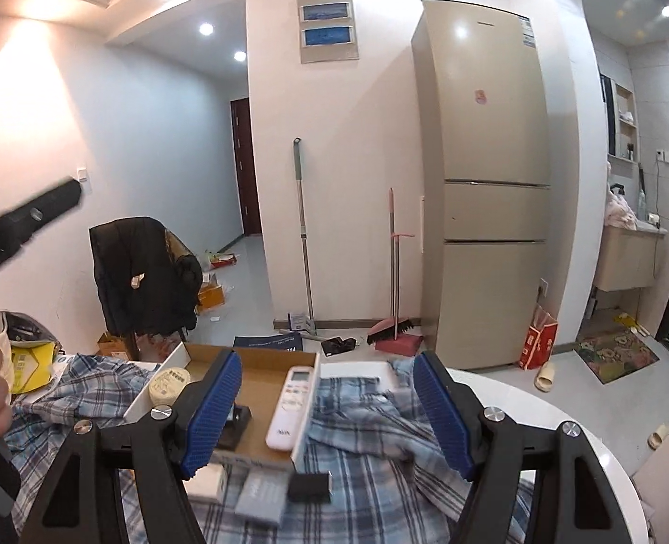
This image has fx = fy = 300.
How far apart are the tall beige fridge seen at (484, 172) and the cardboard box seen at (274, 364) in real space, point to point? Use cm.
roughly 106.5 centimetres
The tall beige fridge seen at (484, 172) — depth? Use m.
1.024 metres or so.
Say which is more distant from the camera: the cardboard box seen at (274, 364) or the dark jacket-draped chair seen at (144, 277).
I think the dark jacket-draped chair.
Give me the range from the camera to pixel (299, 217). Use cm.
Roughly 165.3 centimetres.
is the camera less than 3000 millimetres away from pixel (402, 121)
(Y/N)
Y.
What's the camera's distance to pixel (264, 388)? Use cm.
39.8 centimetres or so.
